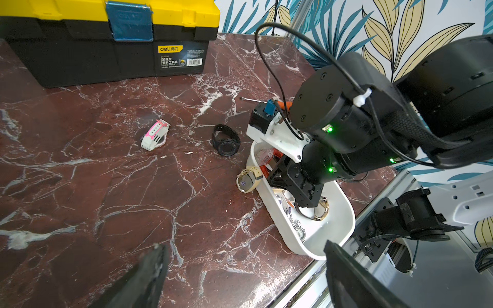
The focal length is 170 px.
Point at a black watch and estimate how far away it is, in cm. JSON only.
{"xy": [226, 141], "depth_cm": 35.9}
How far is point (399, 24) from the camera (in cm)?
54.0
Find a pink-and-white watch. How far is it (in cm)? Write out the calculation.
Position in the image: (154, 135)
Opposite edges: (146, 150), (167, 123)
Apparent span = √((167 − 146)² + (150 − 123)²) = 34 px
Actual span ≈ 6.3 cm
Depth = focal length × actual span ÷ apparent span = 170 × 6.3 ÷ 34 = 31.5 cm
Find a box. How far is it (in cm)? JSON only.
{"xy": [344, 240], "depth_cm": 32.2}
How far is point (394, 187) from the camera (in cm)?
55.6
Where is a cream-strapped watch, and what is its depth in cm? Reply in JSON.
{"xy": [248, 179], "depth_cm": 33.3}
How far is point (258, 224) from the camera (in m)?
0.345
